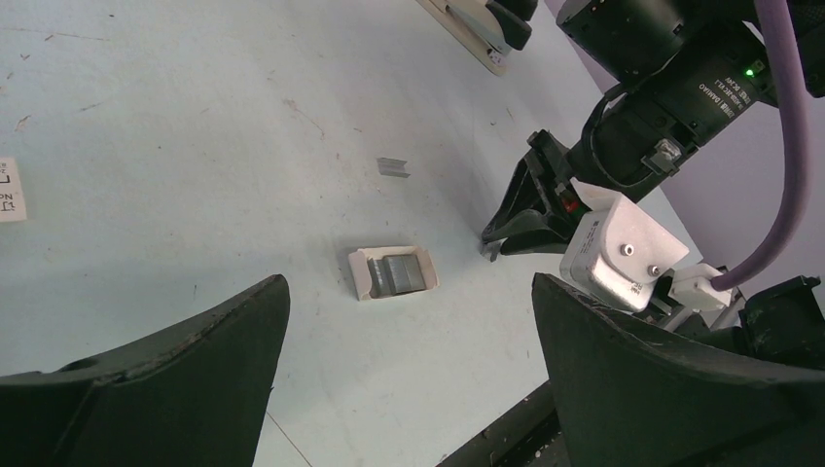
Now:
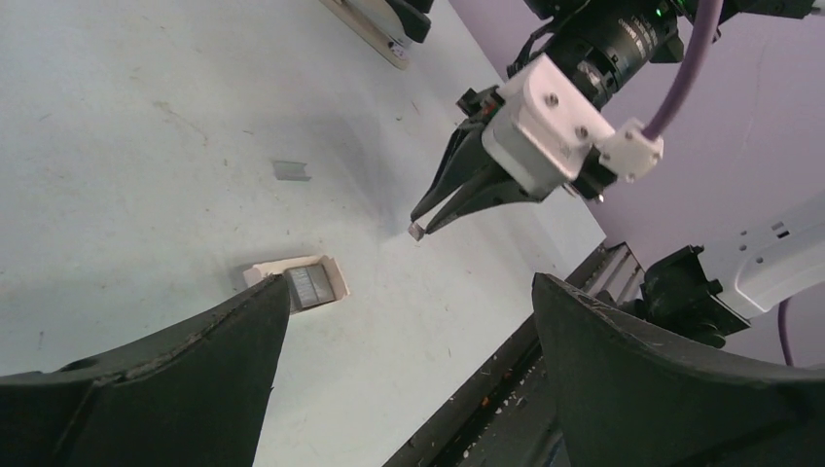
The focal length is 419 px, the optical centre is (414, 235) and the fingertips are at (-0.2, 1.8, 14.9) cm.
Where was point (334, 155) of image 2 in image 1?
[431, 155]
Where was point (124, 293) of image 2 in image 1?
[253, 262]
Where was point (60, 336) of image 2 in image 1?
[208, 290]
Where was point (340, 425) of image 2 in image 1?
[421, 405]
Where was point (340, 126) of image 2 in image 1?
[438, 129]
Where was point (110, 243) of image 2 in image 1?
[245, 219]
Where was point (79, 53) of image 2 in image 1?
[231, 57]
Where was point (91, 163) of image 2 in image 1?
[235, 150]
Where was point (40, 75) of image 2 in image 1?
[203, 76]
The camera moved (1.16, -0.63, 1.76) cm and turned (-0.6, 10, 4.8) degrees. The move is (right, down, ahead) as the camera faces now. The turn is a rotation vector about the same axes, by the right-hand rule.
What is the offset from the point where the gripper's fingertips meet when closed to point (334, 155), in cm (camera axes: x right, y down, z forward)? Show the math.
Same point in image 1: (431, 155)
Lens distortion: small
Corrected for the turn = (431, 155) rotated by (0.6, -10, -4.8) degrees = (351, 152)
Shift in x = 351 − 334 = 17 px
Pixels from centre = 351 − 414 = -63 px
Depth = (focal length × move right − pixels from centre × move ahead) ÷ shift = (419 × 1.16 − (-63) × 1.76) ÷ 17 = (486.04 − (-110.88)) ÷ 17 = 596.92 ÷ 17 = 35.1 cm
Right of the camera = (x − centre x) × depth ÷ focal length = (334 − 414) × 35.1 ÷ 419 = -6.7 cm
Down from the camera = (y − centre y) × depth ÷ focal length = (155 − 235) × 35.1 ÷ 419 = -6.7 cm
From the fingertips = (right, down, depth) − fingertips = (-6.7, -6.7, 35.1) − (-0.2, 1.8, 14.9) = (-6.5, -8.5, 20.2) cm
Between the fingers? no
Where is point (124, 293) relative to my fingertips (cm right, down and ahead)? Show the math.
Same point in image 1: (253, 262)
Lens distortion: too large to triangulate
Depth ≈ 20.6 cm
Right of the camera ≈ -14.4 cm
Down from the camera ≈ 2.9 cm
From the fingertips = (right, down, depth) − fingertips = (-14.4, 2.9, 20.6) − (-0.2, 1.8, 14.9) = (-14.2, 1.1, 5.7) cm
Between the fingers? no
